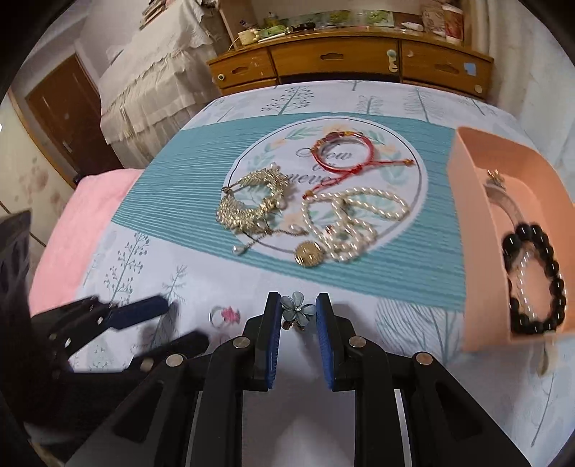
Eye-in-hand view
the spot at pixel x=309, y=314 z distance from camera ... 0.13 m
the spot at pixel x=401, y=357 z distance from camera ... 0.07 m
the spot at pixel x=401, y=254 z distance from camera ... 0.14 m
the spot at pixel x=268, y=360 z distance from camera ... 0.07 m
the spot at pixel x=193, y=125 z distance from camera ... 0.37 m
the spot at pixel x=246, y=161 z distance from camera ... 0.24 m
